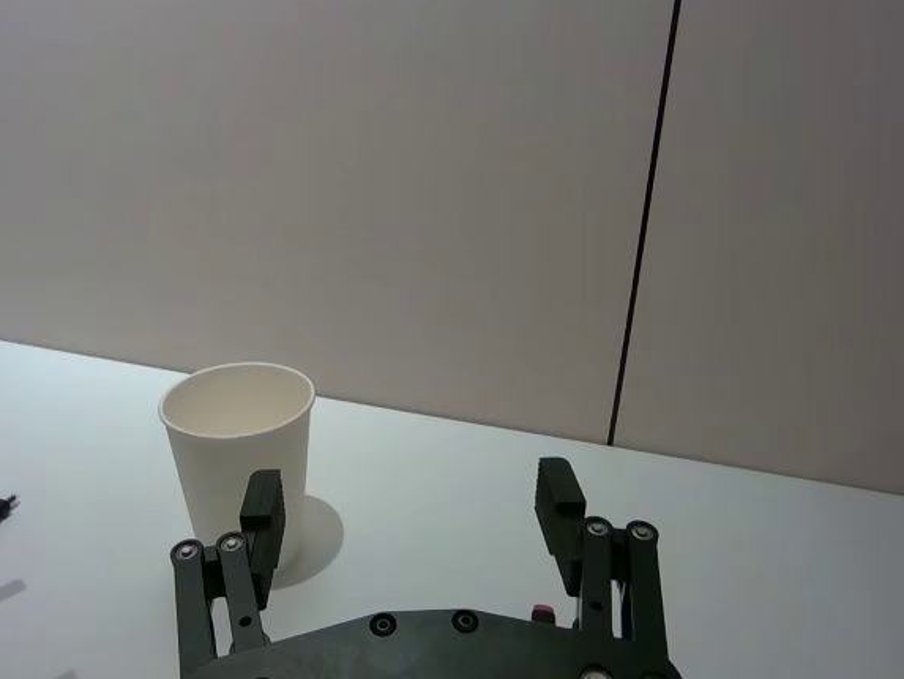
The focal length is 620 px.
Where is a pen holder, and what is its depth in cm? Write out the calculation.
Pixel: (240, 450)
Endpoints: (172, 453), (306, 467)
Span in pixels = sqrt((306 - 172)**2 + (467 - 453)**2) = 135 px
Physical span ~ 7.7 cm
Depth = focal length * physical span / span in pixels = 620 * 7.7 / 135 = 35.4 cm
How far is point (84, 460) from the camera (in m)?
0.49
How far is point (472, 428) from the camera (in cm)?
55.0
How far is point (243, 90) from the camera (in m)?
0.51
